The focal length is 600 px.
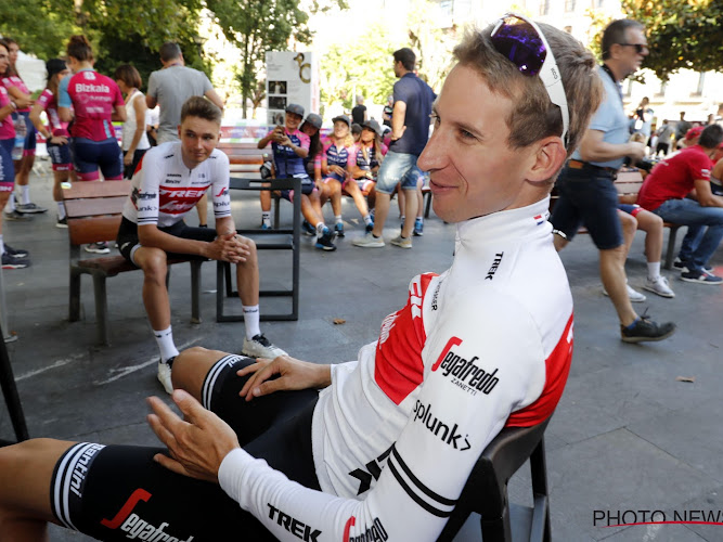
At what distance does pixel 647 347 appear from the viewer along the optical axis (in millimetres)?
4365

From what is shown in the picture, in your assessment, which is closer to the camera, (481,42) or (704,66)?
(481,42)

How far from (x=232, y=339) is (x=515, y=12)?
10.9ft

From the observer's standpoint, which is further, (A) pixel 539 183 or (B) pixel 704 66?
(B) pixel 704 66

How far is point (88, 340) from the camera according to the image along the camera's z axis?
160 inches

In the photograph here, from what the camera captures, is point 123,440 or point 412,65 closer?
point 123,440

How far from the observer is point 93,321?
441 centimetres

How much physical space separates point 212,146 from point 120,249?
3.17 feet

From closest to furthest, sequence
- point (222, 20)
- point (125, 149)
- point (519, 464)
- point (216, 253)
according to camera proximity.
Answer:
point (519, 464), point (216, 253), point (125, 149), point (222, 20)

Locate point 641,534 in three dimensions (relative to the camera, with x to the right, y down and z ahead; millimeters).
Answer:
(1109, 1047, 2379)

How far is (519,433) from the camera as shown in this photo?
1.13 meters

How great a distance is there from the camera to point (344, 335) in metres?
4.35

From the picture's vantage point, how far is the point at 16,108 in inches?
236

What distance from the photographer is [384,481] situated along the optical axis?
3.61 feet

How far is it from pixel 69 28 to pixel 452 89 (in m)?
21.1

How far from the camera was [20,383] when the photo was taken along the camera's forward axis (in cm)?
340

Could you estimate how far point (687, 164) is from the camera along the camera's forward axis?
20.2 feet

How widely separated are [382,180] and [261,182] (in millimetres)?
2428

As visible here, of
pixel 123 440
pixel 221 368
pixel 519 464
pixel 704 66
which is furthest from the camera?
pixel 704 66

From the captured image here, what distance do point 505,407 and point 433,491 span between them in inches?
7.8

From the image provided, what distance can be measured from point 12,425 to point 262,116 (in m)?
32.3

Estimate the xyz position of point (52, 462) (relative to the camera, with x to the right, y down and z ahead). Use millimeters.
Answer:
(-714, 442, 1367)

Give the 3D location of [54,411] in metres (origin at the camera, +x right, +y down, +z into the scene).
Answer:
(-1.61, 0.74, 3.11)
